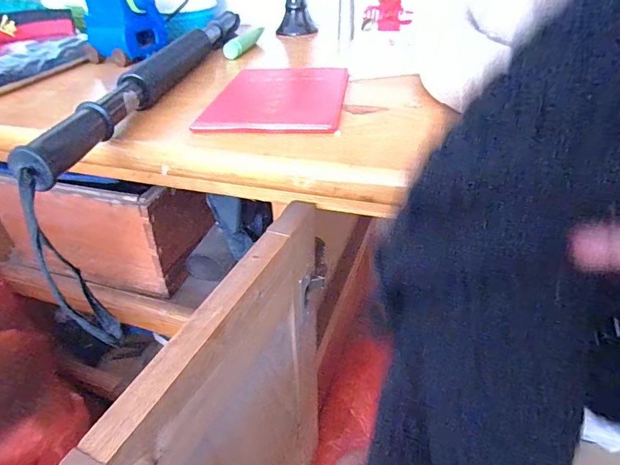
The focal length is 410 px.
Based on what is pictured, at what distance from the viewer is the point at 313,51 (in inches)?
27.85

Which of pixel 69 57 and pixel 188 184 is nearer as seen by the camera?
pixel 188 184

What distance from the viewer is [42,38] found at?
571mm

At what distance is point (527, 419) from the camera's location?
22.6 centimetres

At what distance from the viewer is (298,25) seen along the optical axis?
662mm

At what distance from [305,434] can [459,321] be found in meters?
0.392

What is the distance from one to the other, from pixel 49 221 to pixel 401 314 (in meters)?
0.519

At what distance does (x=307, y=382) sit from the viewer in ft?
1.685

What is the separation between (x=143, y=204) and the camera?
47.9 cm

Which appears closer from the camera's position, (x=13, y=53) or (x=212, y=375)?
(x=212, y=375)

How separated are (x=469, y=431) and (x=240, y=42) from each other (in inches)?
21.20

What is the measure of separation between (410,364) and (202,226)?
1.498 ft

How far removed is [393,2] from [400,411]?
567 millimetres

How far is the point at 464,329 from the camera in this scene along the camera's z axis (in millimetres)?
228

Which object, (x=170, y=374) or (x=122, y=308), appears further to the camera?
(x=122, y=308)

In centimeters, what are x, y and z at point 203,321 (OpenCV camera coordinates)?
(-6.8, 5.7, 25.1)

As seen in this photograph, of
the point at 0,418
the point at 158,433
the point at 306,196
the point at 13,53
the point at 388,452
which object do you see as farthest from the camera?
the point at 13,53

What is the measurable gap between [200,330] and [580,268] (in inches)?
8.01

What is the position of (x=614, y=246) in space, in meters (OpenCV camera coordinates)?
(0.131, 0.008, 0.188)

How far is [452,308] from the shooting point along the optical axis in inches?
8.91

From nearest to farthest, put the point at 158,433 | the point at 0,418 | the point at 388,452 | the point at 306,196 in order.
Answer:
the point at 158,433, the point at 388,452, the point at 306,196, the point at 0,418

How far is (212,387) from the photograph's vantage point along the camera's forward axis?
26.1 centimetres

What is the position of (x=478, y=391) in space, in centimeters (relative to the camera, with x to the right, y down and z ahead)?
(9.5, 9.2, 23.2)
